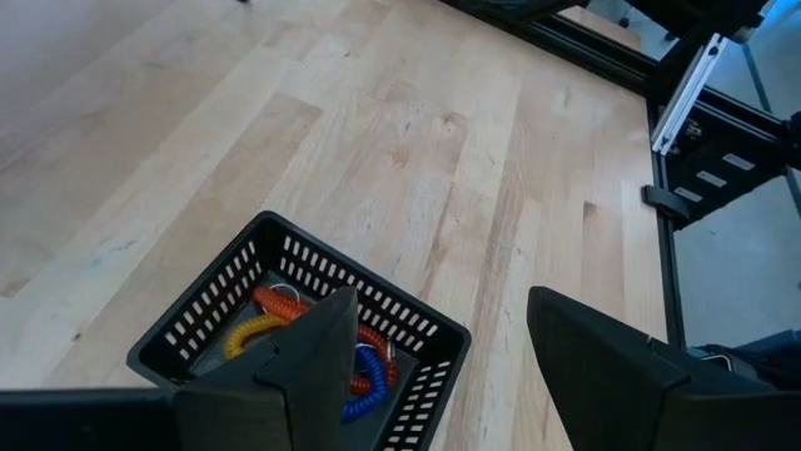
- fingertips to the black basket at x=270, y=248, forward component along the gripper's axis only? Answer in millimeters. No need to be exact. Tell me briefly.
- Roughly 158 mm ahead of the tips.
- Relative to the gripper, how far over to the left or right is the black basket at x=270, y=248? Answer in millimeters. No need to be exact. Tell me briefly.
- Best guess: 101 mm to the left.
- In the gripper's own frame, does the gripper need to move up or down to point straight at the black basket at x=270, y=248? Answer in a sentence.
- It's down.
